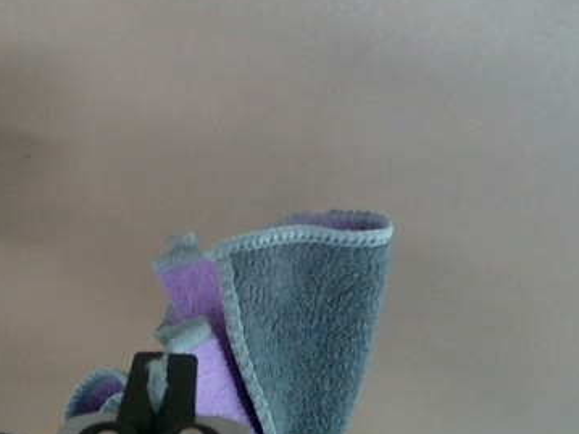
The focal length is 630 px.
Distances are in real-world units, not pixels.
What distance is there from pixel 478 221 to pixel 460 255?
0.033m

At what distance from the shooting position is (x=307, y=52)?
0.421 meters

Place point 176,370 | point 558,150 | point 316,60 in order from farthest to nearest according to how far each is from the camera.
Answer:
point 558,150
point 316,60
point 176,370

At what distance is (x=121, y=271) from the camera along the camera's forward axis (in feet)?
1.490

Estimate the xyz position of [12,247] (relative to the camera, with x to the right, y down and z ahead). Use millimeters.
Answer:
(-192, 22, 413)

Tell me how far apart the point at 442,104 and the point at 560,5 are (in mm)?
108

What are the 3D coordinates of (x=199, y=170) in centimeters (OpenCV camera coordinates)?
(-6.4, -3.3, 43.5)

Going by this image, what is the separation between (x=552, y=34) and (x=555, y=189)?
0.450 feet

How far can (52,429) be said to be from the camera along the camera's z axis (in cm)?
50.1

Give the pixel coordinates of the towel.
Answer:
(312, 318)

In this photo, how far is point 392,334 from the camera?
574 millimetres

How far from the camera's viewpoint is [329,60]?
1.409ft

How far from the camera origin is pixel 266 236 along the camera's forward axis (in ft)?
0.534

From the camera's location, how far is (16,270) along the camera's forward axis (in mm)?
423

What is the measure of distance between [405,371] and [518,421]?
176 mm

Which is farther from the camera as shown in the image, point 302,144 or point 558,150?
point 558,150

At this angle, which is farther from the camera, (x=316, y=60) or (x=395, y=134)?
(x=395, y=134)

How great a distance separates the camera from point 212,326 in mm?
172
